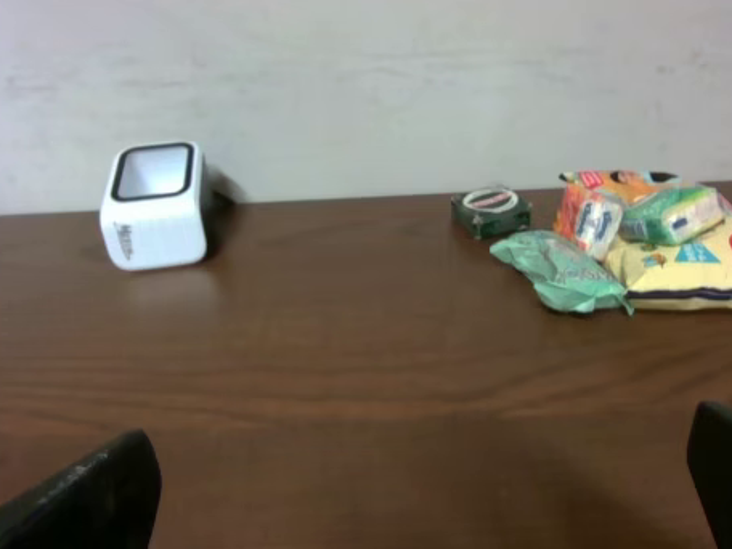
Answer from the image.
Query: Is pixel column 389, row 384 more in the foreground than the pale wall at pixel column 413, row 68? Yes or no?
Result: Yes.
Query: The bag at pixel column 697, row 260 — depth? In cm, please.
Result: 36 cm.
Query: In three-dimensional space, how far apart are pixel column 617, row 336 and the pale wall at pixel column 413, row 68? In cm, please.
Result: 33 cm.
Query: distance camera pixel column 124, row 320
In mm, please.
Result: 440 mm.
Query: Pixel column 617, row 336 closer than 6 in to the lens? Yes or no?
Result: No.
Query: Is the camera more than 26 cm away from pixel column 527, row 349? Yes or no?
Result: Yes.
